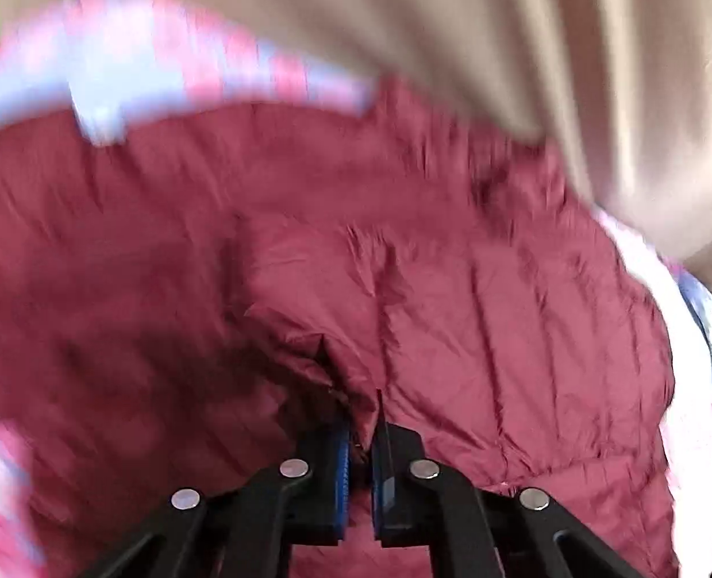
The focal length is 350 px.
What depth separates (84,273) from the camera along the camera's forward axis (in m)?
0.14

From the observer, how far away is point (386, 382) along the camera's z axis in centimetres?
15.9

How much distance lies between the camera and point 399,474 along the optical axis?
7.6 centimetres

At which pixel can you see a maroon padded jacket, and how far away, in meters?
[419,291], 0.188 meters

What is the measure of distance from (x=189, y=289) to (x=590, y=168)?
0.47 m

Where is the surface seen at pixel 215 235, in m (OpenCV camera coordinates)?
(-0.072, -0.028, 0.168)

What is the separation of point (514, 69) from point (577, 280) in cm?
21.5

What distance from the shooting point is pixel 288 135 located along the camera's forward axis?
219mm

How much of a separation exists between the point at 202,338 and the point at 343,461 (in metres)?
0.09

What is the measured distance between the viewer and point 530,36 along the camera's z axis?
0.761 feet

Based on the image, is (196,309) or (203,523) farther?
(196,309)

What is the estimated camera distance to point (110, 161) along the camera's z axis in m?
0.16

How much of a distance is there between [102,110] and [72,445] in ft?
0.73

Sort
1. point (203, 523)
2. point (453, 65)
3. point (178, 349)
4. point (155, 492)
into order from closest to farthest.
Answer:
point (203, 523) → point (155, 492) → point (178, 349) → point (453, 65)

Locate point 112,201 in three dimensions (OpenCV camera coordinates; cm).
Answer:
(-13.5, -5.1, 15.8)

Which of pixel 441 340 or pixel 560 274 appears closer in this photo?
pixel 441 340

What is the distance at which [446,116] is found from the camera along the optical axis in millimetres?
285

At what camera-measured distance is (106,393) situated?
0.405 ft
